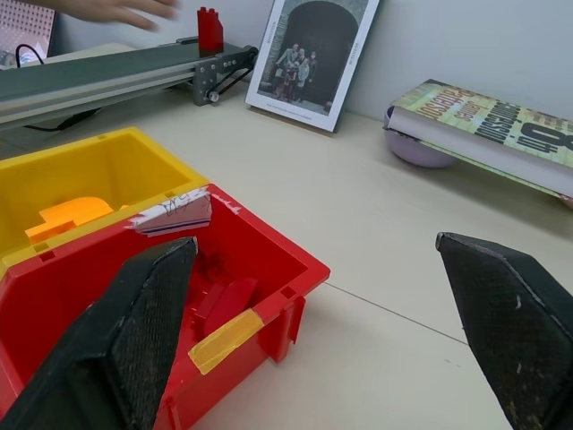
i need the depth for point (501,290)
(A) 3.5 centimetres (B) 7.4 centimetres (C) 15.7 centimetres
B
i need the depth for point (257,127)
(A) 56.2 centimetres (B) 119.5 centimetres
A
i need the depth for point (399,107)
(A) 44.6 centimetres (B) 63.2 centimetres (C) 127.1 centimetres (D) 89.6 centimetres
A
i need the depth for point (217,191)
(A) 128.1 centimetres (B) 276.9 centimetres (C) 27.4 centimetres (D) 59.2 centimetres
C
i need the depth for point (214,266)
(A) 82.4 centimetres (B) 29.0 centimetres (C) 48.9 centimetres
B
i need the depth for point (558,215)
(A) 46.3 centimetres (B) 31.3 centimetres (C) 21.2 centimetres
A
